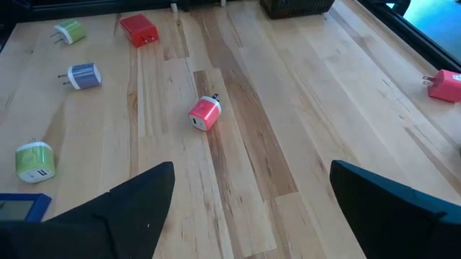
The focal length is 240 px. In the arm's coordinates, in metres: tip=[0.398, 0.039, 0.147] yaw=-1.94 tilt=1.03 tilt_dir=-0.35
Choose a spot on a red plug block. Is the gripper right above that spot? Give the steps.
Red plug block: pixel (140, 29)
Where the gripper would land: (252, 245)
Error right in the picture ≈ -0.181 m
Error up in the picture ≈ 0.333 m
Picture right, in the arm's axes = (cos(yaw), sin(yaw)) = (cos(-1.94), sin(-1.94)) = (-0.361, -0.933)
Picture up, in the arm's axes = (-sin(yaw), cos(yaw)) = (0.933, -0.361)
Move = error right · picture right + error up · picture up = -0.181 · (-0.361, -0.933) + 0.333 · (0.933, -0.361) = (0.376, 0.049) m
New position = tip + move = (0.398, 0.039) + (0.376, 0.049) = (0.774, 0.088) m
Length of the move = √(0.376² + 0.049²) = 0.379 m
Lined up (within 0.02 m)? 0.379 ≥ 0.02, so no
